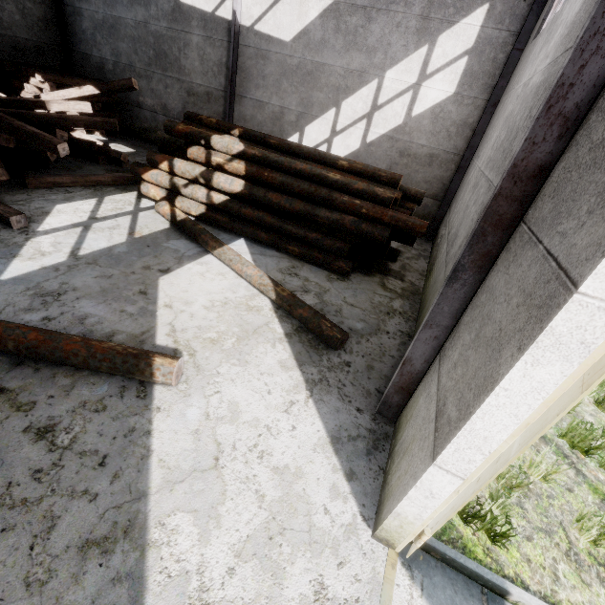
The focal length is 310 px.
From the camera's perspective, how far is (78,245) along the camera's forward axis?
17.5 ft

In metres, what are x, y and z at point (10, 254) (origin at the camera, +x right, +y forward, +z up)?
(-4.47, 4.72, 0.73)

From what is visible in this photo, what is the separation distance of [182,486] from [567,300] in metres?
2.96

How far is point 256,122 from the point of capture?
1063 centimetres

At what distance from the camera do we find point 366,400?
381 centimetres

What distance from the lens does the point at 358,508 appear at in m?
2.75

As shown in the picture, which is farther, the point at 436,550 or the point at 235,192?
the point at 235,192

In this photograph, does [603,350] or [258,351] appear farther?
[258,351]

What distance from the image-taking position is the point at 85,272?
15.5ft

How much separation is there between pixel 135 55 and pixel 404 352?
1419 cm

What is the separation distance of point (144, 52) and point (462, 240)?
43.6 ft

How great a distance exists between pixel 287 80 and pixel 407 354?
33.1 ft

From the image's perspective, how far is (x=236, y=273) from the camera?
566 centimetres

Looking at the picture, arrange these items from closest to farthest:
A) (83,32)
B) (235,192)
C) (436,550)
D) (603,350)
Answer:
(603,350) < (436,550) < (235,192) < (83,32)

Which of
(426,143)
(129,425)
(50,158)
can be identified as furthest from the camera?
(426,143)

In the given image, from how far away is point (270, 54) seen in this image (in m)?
9.54

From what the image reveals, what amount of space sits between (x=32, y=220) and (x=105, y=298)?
2974mm

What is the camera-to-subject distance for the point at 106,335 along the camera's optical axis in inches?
149

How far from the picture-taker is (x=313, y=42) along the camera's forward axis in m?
8.94

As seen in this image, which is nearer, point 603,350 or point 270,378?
point 603,350

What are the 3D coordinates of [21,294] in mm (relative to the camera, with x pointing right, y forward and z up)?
(-3714, 4069, 98)

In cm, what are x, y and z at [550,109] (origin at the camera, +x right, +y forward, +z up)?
(158, 194, 123)

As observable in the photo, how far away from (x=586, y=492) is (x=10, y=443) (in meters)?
5.89
